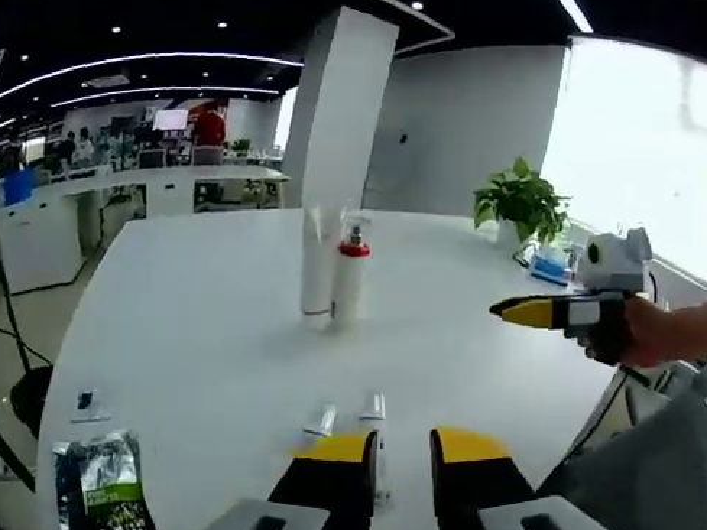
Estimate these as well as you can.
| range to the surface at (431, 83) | 297 centimeters |
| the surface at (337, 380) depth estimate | 34 centimeters |
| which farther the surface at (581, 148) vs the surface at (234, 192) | the surface at (234, 192) |
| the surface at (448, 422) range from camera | 29 centimeters |
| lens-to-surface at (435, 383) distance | 36 centimeters |
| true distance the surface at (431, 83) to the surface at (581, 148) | 186 centimeters |
